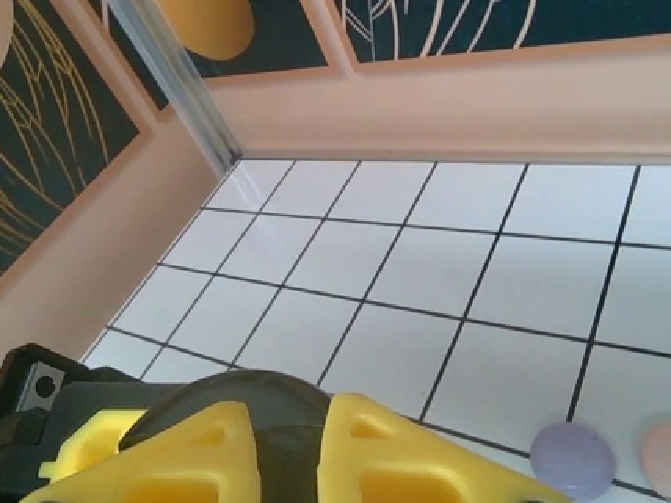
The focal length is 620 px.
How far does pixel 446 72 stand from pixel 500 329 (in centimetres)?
28.0

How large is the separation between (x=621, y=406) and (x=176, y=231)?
55.5 centimetres

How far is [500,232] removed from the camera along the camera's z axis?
23.38 inches

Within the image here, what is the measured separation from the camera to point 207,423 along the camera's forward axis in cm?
8.2

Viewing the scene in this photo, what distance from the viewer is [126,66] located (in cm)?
77.6

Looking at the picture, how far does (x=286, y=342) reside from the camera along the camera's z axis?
59.8cm

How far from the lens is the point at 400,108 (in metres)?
0.715

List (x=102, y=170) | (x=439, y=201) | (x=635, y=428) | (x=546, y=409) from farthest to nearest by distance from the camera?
(x=102, y=170), (x=439, y=201), (x=546, y=409), (x=635, y=428)

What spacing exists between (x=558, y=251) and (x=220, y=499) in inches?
20.86

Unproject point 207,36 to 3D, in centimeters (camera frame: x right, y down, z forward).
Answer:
(-16.4, -27.6, 76.9)

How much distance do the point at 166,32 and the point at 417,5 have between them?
14.09 inches

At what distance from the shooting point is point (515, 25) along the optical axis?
57.4 centimetres

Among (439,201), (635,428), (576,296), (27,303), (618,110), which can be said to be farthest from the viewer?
(27,303)

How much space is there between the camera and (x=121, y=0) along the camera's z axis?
2.433 feet

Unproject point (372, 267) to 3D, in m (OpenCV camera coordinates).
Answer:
(0.035, 0.015, 0.624)

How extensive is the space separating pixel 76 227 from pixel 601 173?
0.587 metres

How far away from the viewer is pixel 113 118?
769mm

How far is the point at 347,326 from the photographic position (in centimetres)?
58.3

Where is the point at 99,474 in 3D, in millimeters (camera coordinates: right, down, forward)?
(-27, 25, 69)

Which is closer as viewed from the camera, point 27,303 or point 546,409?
point 546,409

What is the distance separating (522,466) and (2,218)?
57.9 centimetres

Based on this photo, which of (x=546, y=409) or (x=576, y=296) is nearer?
(x=546, y=409)

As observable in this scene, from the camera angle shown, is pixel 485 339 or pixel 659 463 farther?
pixel 485 339
